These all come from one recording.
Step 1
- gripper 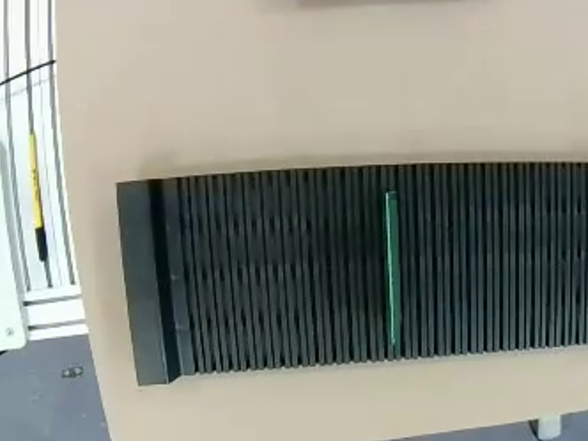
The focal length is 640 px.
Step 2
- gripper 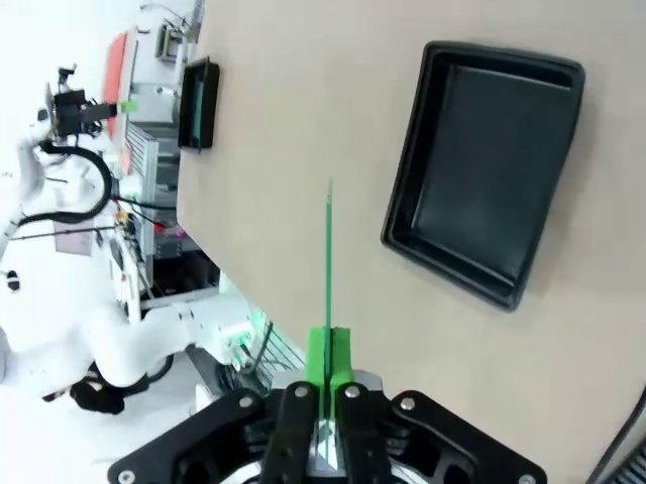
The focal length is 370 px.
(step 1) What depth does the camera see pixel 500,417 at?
Approx. 58.4 centimetres.
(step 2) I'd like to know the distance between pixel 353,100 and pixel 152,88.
Approx. 146.5 centimetres.
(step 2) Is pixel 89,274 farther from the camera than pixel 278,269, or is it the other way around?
Pixel 89,274.
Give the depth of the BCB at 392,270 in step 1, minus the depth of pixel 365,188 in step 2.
17.8 centimetres.
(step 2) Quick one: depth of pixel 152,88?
Approx. 143.2 centimetres.
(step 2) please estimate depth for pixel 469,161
Approx. 28.3 centimetres.
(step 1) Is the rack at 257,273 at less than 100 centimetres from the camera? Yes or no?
Yes.
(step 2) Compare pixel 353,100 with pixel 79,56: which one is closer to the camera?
Pixel 353,100.
